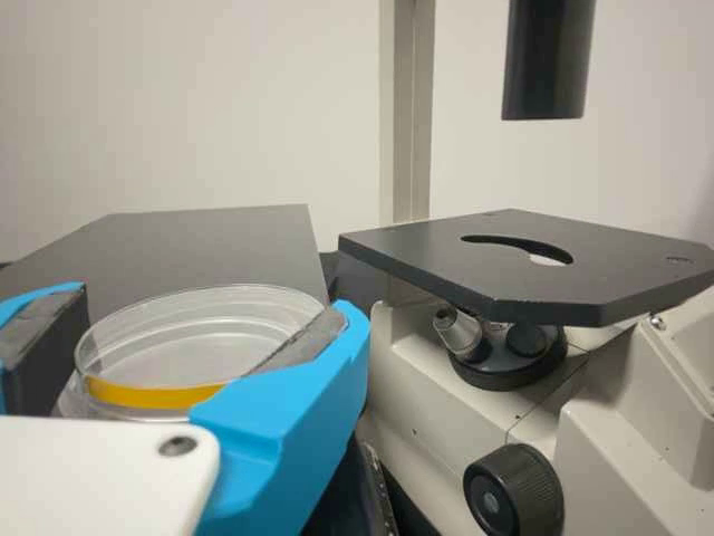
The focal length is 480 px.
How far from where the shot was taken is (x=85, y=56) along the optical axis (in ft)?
3.04

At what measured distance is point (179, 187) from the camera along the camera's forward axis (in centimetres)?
101.7

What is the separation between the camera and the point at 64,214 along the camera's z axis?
3.368ft

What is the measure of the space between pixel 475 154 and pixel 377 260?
817 mm

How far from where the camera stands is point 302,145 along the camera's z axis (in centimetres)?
100.8

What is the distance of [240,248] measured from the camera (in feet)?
1.37

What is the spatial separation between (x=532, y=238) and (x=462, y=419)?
0.418 feet

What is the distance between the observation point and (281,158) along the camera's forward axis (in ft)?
3.32

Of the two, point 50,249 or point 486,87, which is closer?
point 50,249

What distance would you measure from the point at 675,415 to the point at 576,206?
97.4 centimetres

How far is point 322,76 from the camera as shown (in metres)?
0.97

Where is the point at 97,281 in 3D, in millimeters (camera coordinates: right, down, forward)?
(-186, 9, 357)

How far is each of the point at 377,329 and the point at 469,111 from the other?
0.77 m

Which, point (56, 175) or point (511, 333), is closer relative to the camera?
point (511, 333)

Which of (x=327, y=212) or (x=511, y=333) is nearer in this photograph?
(x=511, y=333)

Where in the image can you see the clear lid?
(195, 318)

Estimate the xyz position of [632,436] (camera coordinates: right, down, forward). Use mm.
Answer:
(128, 77, 225)

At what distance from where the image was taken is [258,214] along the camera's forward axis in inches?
21.51
